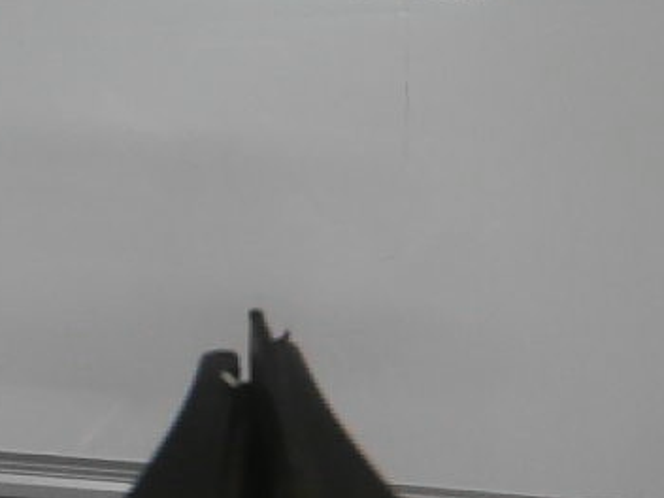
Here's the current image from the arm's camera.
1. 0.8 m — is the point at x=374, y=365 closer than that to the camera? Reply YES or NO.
YES
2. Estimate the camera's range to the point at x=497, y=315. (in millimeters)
About 382 mm
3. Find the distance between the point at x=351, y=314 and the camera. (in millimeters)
About 376 mm
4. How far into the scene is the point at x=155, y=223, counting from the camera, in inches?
About 14.2 in
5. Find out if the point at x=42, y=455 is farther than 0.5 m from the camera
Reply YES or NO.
NO
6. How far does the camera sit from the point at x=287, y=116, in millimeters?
About 356 mm
